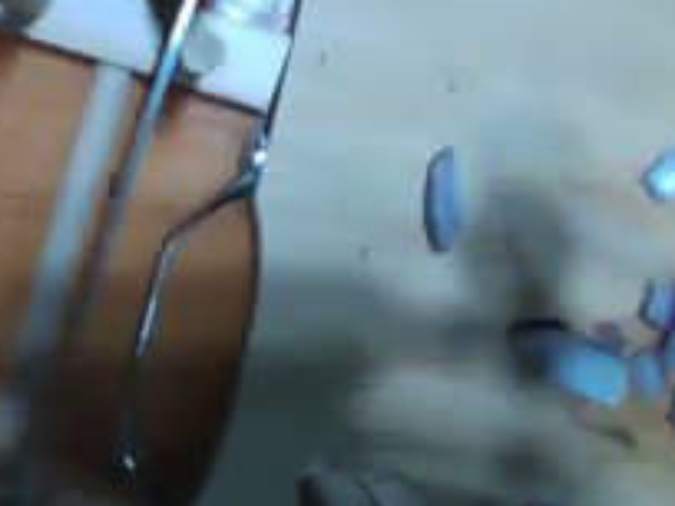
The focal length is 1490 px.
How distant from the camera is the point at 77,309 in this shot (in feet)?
1.26

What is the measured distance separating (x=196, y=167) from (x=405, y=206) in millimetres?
54

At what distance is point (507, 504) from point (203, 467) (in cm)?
7.6

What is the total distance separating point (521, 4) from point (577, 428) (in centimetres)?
10.5

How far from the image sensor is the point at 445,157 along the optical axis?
0.37m

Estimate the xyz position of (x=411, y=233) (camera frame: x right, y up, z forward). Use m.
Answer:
(0.018, 0.005, 0.374)

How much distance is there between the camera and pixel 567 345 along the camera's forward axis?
1.243ft

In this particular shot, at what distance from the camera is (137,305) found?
38.7 cm

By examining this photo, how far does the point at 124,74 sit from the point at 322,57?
50mm

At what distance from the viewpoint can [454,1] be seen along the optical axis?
0.37 meters

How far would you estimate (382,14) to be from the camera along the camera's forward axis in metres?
0.37

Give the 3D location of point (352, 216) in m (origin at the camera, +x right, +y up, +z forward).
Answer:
(0.004, 0.009, 0.372)

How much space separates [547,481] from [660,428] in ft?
0.10

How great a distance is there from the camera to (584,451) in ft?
1.26

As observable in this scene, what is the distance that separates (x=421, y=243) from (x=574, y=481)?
0.228ft

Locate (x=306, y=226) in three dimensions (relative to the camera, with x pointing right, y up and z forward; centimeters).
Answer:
(-0.8, 0.6, 37.1)

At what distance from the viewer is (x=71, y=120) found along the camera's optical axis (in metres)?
0.38

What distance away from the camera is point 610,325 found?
0.38 metres
